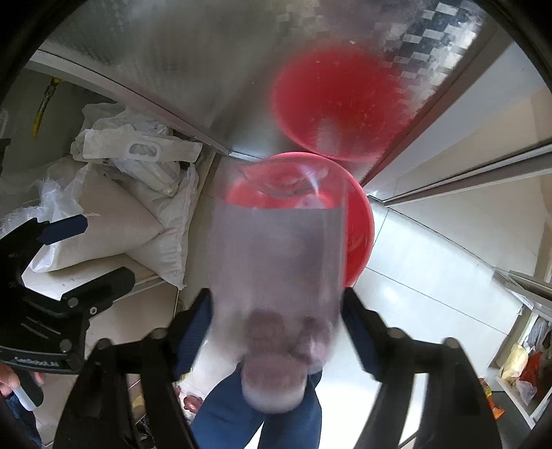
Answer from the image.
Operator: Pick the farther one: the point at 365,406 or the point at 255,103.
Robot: the point at 365,406
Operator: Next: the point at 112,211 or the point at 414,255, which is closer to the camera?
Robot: the point at 112,211
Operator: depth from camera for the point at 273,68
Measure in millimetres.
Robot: 104 millimetres
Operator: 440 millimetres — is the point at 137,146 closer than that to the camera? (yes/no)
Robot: yes
